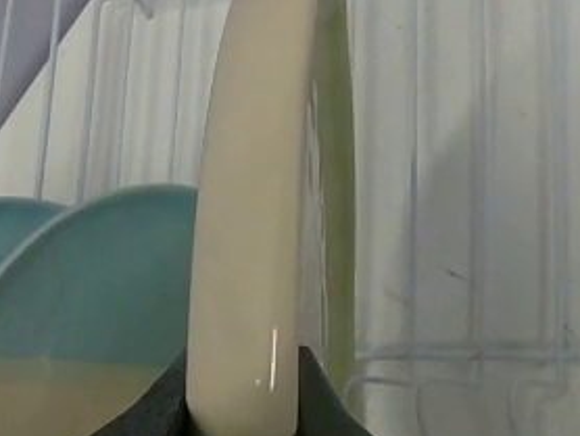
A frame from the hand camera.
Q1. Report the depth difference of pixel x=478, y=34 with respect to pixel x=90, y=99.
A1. -5.9 centimetres

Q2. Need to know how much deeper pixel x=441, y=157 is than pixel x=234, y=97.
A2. 26.7 centimetres

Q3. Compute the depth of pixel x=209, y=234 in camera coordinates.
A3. 10.8 centimetres

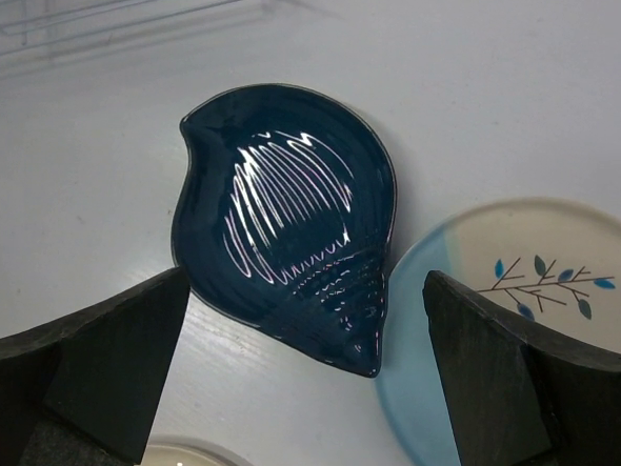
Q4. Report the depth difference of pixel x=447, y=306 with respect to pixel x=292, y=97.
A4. -16.1 centimetres

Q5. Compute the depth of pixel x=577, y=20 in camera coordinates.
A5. 28.7 centimetres

